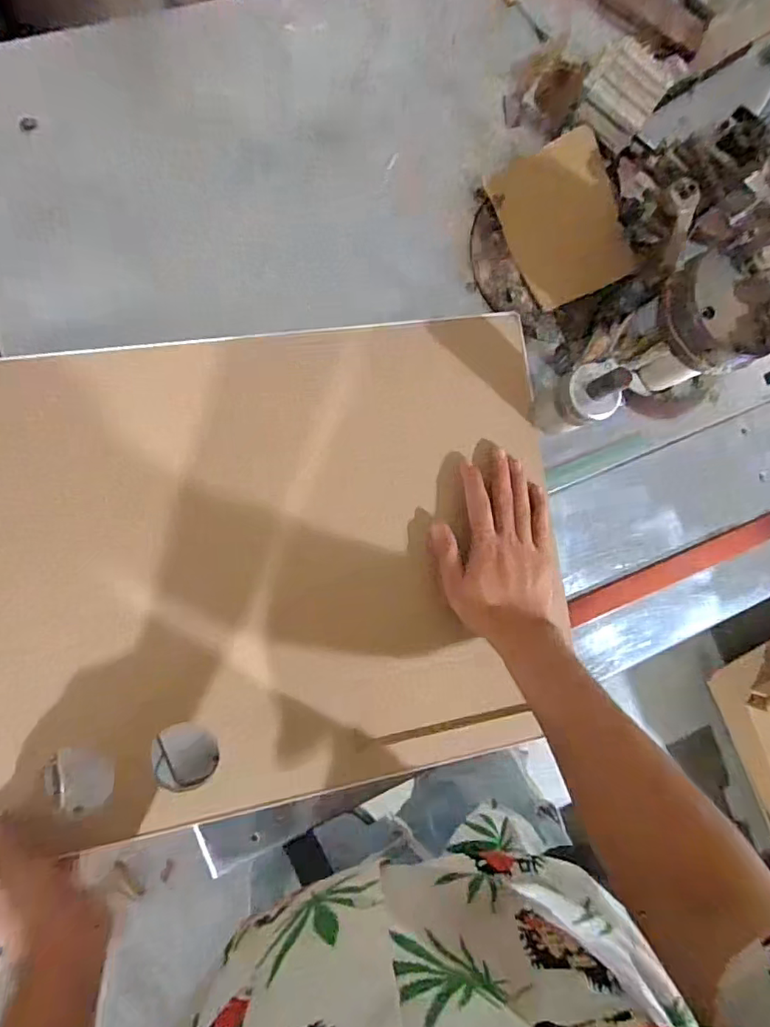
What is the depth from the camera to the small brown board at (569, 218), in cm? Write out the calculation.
Edges: (535, 152), (593, 293)
Physical size across the view: about 17.0 cm
Size in the image = sqrt((593 - 535)^2 + (293 - 152)^2) = 152 px
Focal length: about 550 px
Depth = focal length * physical size / size in the image = 550 * 17.0 / 152 = 61.5 cm
